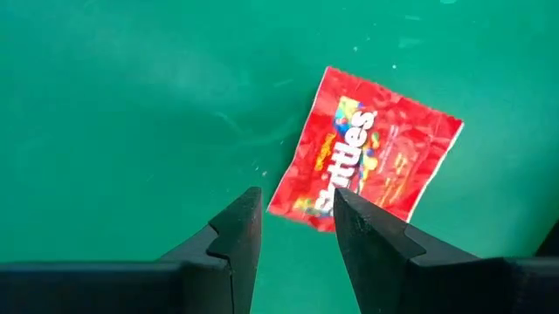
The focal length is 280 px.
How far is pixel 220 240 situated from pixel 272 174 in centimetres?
9.0

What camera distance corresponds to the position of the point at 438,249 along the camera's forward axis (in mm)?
62

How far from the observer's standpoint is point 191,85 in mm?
141

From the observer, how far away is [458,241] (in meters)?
0.17

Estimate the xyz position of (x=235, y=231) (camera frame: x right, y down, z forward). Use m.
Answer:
(-0.010, 0.019, 0.071)

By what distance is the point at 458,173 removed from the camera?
154mm

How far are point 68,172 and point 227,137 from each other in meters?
0.09

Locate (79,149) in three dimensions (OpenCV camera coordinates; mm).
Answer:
(-105, -3, 150)

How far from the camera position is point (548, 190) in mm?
156

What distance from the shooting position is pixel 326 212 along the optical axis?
0.514ft

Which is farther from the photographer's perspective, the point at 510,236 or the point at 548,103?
the point at 510,236

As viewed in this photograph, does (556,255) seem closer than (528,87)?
No

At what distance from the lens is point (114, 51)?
137 mm

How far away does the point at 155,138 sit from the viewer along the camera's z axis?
0.487 feet

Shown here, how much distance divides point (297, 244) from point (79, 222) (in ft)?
0.41

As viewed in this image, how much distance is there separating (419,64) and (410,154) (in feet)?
0.15

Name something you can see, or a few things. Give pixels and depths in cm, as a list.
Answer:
- flat red candy packet [362,161]: 14.7 cm
